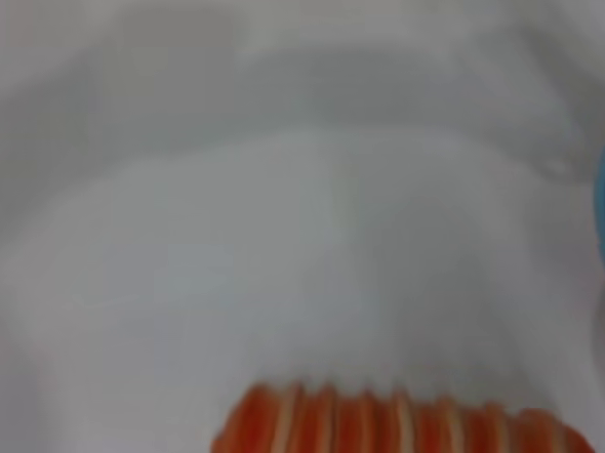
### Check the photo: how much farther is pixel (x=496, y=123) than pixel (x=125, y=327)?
~6.4 cm.

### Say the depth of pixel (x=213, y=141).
~33.7 cm.

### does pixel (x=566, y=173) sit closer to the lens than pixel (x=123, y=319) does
No.

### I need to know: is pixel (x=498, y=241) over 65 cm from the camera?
No.

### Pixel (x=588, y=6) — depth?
~39.5 cm.

